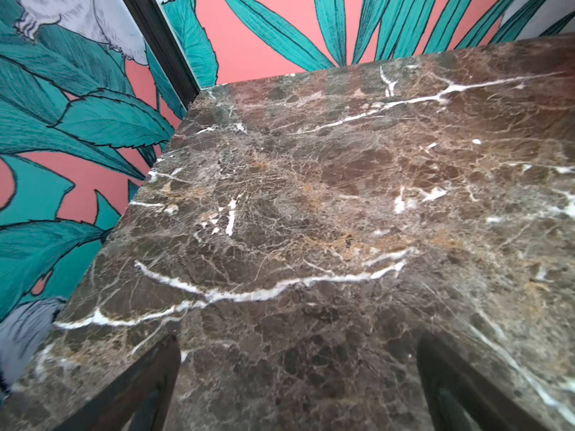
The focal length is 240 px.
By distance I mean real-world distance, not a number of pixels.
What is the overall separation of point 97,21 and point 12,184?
0.21m

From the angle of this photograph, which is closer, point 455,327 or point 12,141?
point 455,327

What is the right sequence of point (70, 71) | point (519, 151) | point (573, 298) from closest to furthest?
1. point (573, 298)
2. point (519, 151)
3. point (70, 71)

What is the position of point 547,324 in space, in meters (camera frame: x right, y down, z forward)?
(0.145, 0.057, 0.130)

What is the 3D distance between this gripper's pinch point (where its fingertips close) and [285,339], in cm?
7.0

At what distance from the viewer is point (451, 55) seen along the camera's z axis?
29.4cm

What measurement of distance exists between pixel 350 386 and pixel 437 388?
66mm

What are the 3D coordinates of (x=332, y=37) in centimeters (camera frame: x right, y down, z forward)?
(6.8, -24.8, 35.0)

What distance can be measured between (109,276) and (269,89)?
0.946 ft

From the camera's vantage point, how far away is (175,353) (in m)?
0.10

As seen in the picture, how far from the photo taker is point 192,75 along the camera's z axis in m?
0.42

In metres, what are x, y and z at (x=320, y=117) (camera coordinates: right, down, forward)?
(0.039, -0.109, 0.284)

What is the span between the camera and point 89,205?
0.29m

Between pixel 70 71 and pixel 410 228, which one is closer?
pixel 410 228

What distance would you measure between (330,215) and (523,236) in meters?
0.13

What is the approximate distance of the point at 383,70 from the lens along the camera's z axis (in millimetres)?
309

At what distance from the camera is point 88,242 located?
292 millimetres

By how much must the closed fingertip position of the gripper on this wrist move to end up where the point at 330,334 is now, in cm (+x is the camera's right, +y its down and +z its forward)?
(2.4, 2.2, 5.9)

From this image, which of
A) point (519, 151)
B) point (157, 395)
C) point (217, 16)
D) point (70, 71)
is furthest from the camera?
point (217, 16)

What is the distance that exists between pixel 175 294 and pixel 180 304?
0.01 metres

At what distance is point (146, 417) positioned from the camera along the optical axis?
0.270 ft

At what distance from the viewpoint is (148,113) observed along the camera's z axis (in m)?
0.38

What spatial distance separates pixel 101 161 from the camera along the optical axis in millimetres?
304

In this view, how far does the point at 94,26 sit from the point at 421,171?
15.89 inches

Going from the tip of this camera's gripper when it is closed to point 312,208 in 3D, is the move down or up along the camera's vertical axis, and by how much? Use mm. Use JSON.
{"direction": "up", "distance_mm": 54}

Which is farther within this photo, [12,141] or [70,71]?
[70,71]

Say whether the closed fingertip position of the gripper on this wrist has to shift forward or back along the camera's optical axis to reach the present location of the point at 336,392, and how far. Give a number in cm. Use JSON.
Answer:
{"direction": "forward", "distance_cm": 4.3}
